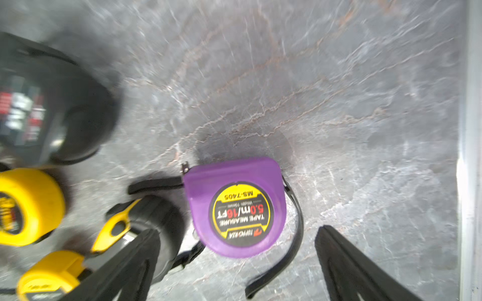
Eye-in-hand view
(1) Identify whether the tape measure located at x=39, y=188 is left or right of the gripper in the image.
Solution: left
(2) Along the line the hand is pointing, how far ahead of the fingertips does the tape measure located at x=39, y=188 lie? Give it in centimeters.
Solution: 4.5 cm
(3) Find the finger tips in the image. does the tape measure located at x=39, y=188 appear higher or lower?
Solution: higher
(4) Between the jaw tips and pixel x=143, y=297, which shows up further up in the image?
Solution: the jaw tips
